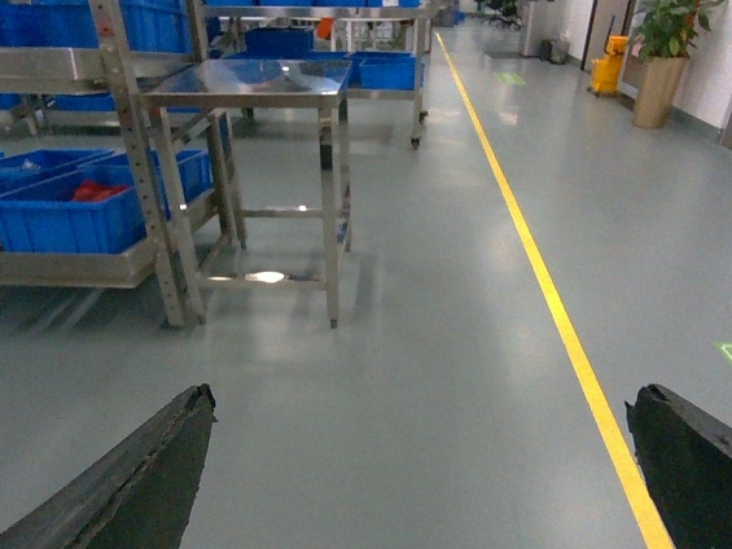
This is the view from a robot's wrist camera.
pixel <206, 339> depth value: 1.74 meters
pixel <183, 47> observed depth: 1.94 meters
depth of pixel <525, 543>: 1.11 meters
real distance pixel <525, 543> to pixel <183, 47>: 1.95 meters
pixel <170, 105> to pixel <730, 360> dist: 1.87 meters
pixel <170, 105> depth: 1.42 meters
pixel <219, 203> or pixel <730, 360> in front: pixel <730, 360>
depth of pixel <105, 240>: 1.48 meters
